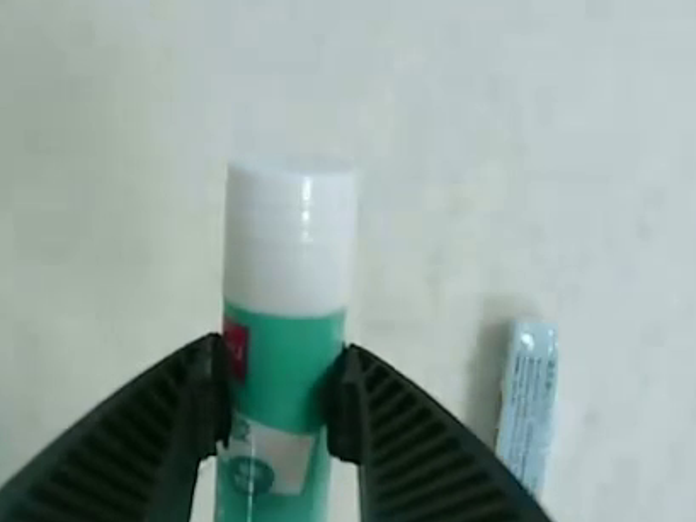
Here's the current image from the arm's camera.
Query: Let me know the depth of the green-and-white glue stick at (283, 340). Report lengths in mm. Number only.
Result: 128
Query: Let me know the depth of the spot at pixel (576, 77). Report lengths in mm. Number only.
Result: 268
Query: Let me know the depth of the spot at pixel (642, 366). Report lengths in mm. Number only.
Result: 267
